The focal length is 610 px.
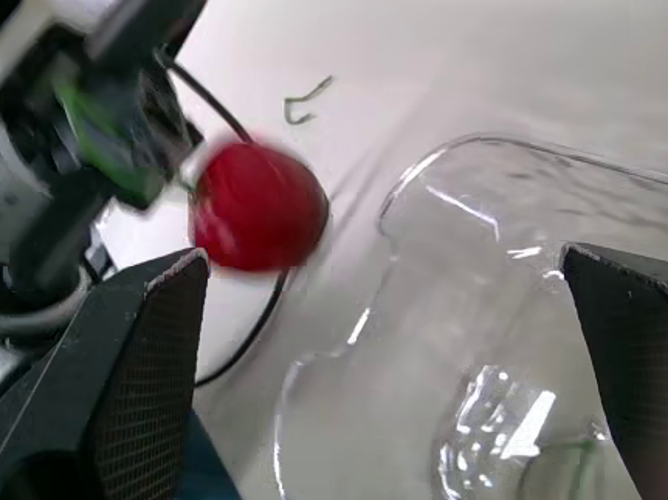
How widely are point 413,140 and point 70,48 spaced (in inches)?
7.81

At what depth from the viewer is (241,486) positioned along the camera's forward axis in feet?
1.120

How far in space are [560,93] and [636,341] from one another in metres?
0.221

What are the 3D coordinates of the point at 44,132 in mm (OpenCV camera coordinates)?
(-94, -38, 194)

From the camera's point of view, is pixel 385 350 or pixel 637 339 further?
pixel 385 350

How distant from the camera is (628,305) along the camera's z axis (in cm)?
8.3

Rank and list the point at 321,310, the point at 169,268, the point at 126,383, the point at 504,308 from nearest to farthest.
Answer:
the point at 126,383 < the point at 169,268 < the point at 504,308 < the point at 321,310

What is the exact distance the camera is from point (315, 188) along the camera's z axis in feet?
0.541

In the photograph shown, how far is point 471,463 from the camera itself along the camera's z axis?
0.803ft

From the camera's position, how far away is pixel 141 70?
0.189 meters

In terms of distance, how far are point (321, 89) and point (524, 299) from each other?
0.242 metres

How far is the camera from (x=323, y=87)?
431mm

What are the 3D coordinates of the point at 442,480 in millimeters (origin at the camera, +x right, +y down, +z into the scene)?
(44, 93, 252)

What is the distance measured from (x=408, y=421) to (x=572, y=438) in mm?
76

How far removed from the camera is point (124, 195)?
196 millimetres

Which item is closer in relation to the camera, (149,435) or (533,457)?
(149,435)

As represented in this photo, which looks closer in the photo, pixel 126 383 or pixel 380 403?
pixel 126 383

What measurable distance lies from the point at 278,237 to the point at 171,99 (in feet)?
0.245

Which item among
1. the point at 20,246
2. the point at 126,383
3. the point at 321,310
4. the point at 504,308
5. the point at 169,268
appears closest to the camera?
the point at 126,383

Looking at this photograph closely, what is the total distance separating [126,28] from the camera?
182mm

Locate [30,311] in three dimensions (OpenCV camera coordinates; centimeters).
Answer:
(-16.6, 3.4, 33.4)

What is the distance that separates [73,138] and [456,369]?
177mm

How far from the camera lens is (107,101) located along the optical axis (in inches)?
7.19
